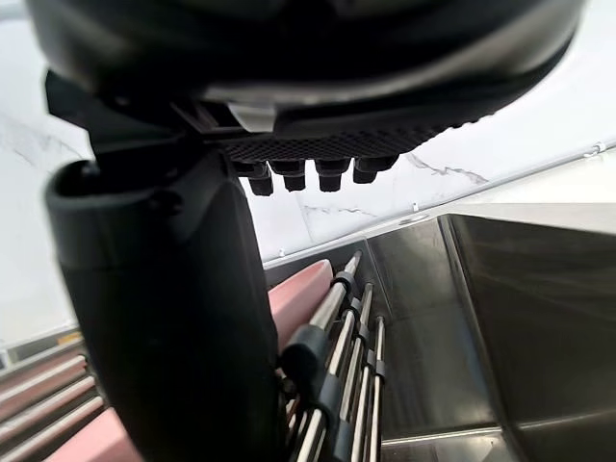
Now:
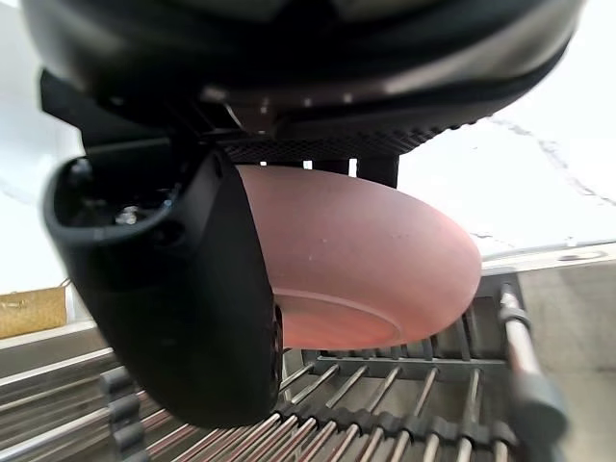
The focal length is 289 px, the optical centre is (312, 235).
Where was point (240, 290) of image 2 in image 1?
on the gripper
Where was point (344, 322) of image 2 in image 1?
hidden
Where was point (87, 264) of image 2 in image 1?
on the gripper
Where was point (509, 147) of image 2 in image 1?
hidden
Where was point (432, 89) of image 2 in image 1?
on the gripper
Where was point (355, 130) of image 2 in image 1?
on the gripper
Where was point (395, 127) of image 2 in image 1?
on the gripper
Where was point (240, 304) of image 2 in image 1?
on the gripper
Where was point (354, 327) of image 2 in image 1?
hidden
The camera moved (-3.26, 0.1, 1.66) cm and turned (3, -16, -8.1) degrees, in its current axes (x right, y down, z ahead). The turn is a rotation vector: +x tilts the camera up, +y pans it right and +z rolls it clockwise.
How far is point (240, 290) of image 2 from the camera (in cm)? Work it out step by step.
Match in image 1: it moves with the camera, so can't triangulate
Estimated depth ≈ 6.2 cm
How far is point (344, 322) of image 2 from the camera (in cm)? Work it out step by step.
Match in image 1: hidden, so can't triangulate
Estimated depth ≈ 12.3 cm
